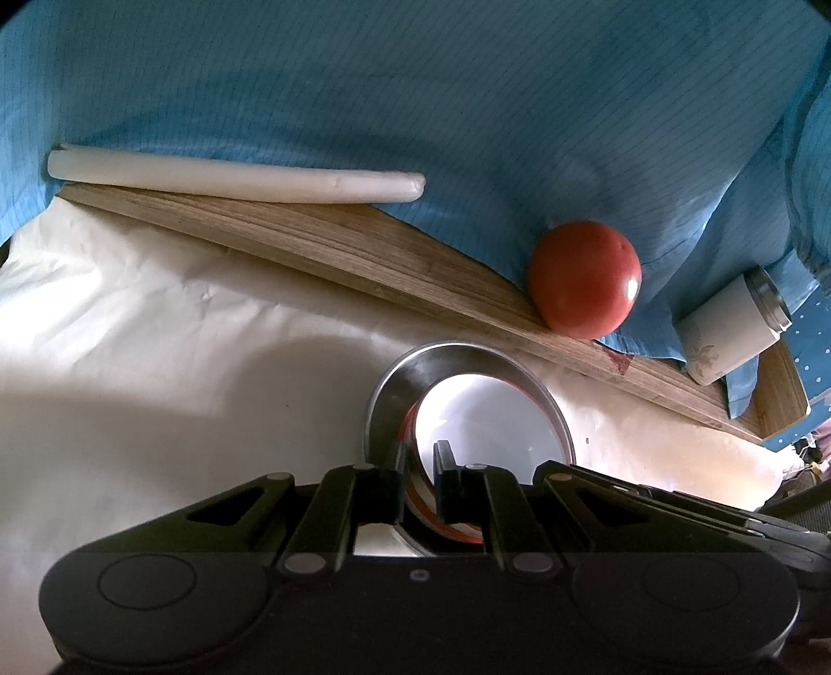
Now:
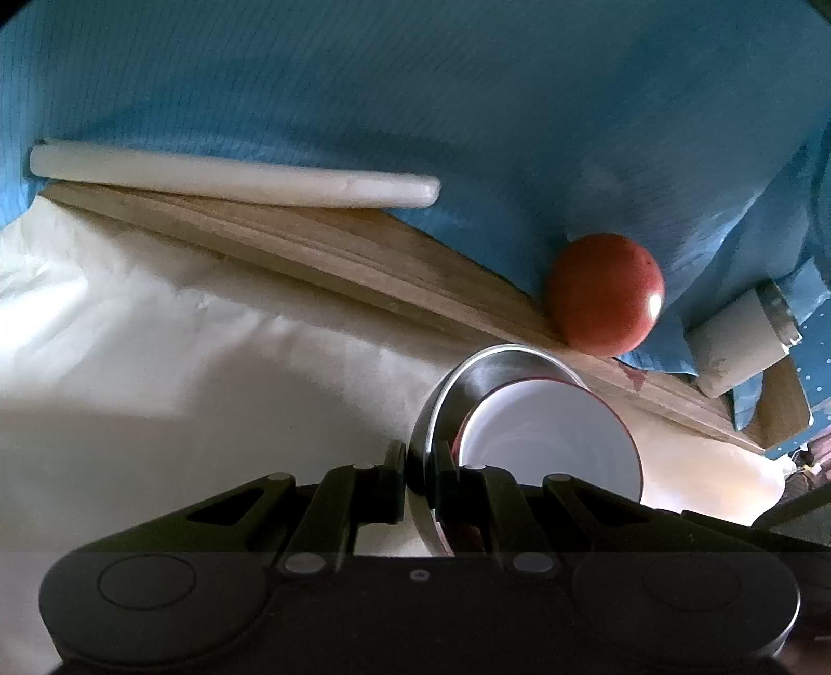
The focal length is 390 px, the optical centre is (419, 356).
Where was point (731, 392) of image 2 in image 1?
[724, 380]
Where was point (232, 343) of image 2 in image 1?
[234, 329]
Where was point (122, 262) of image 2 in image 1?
[133, 256]
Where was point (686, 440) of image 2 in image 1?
[678, 426]
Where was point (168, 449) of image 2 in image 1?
[173, 425]
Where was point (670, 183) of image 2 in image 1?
[643, 171]
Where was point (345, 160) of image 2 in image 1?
[337, 160]
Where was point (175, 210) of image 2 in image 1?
[181, 208]
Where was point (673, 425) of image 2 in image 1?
[664, 411]
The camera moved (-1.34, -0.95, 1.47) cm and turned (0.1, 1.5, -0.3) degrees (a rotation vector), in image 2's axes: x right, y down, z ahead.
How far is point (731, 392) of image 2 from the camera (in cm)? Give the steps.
In image 1: (724, 380)
Lens distortion: too large to triangulate
Depth ≈ 29.1 cm
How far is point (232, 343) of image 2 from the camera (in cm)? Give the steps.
In image 1: (234, 329)
Lens distortion: too large to triangulate
Depth ≈ 19.9 cm
